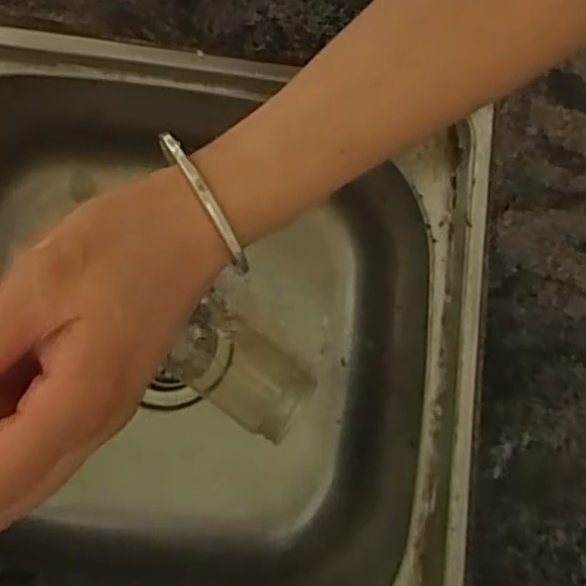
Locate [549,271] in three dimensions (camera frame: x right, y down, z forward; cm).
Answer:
(15.3, -1.7, 39.3)

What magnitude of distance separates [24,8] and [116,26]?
0.06 meters

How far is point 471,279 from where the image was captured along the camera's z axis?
1.293 feet

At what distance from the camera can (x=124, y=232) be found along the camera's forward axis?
20.9 cm

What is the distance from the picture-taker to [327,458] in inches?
21.32

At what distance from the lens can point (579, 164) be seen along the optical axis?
39.5cm

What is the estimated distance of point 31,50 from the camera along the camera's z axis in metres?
0.39

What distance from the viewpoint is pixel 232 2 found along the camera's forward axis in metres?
0.39

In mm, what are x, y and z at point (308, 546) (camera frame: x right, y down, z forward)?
(10, 173, 517)

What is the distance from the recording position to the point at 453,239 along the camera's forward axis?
400 millimetres

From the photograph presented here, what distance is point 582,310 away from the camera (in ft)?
1.29

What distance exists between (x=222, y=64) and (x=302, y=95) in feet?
0.58

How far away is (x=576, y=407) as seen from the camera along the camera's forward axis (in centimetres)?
39.3

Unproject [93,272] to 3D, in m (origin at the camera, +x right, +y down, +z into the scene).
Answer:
(-0.062, -0.009, 0.203)
